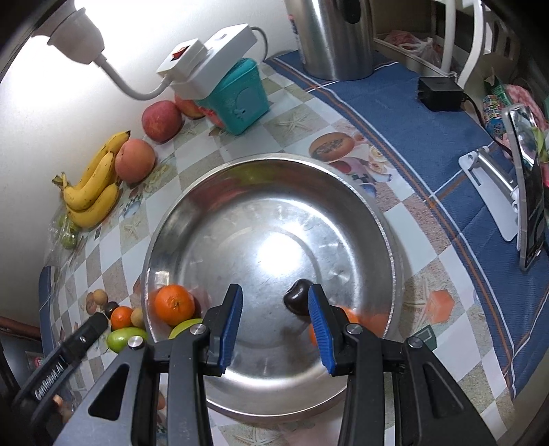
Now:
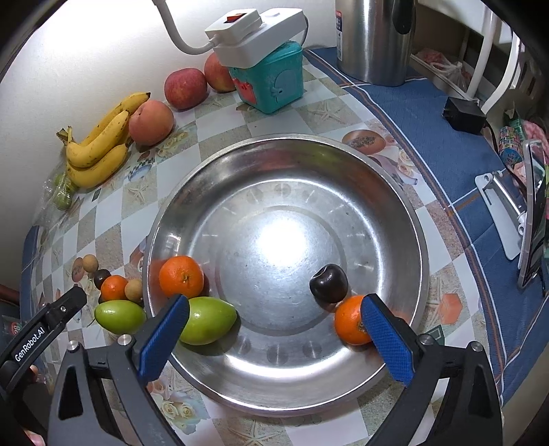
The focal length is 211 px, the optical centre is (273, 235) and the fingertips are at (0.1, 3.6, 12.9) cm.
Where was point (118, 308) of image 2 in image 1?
[126, 335]
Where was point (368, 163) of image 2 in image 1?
[329, 171]
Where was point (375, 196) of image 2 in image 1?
[341, 203]
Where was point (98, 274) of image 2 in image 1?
[108, 306]
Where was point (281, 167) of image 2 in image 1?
[250, 189]
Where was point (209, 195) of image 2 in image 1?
[190, 226]
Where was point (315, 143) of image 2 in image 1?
[276, 161]
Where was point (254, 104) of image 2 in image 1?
[223, 128]
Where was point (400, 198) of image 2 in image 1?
[365, 201]
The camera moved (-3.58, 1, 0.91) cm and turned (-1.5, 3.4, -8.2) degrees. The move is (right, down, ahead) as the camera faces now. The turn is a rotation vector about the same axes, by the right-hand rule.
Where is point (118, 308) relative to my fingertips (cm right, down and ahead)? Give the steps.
In image 1: (126, 335)
Lens distortion: too large to triangulate
Estimated depth ≈ 14.9 cm
Right of the camera ≈ -14.5 cm
Down from the camera ≈ 6.8 cm
Offset = (right, down, depth) - fingertips = (-14.5, 6.8, 14.9) - (0.1, 3.6, 12.9) = (-14.6, 3.2, 2.0) cm
Between the fingers? no
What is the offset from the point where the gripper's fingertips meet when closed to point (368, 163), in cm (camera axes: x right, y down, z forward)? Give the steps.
In image 1: (329, 171)
Lens distortion: too large to triangulate
Estimated depth ≈ 15.6 cm
Right of the camera ≈ 8.0 cm
Down from the camera ≈ -6.0 cm
Offset = (right, down, depth) - fingertips = (8.0, -6.0, 15.6) - (0.1, 3.6, 12.9) = (7.9, -9.6, 2.7) cm
Between the fingers? no
